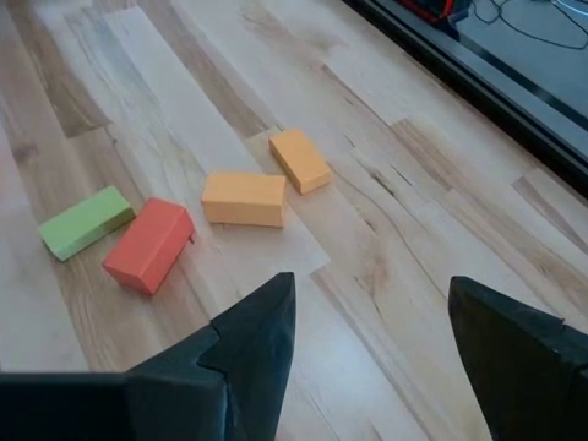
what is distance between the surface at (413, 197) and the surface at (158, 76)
11.5 inches.
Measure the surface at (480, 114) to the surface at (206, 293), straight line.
12.5 inches.
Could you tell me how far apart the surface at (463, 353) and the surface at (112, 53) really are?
19.2 inches.
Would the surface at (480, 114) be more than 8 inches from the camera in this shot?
Yes.
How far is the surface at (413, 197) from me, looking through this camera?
13.3 inches.
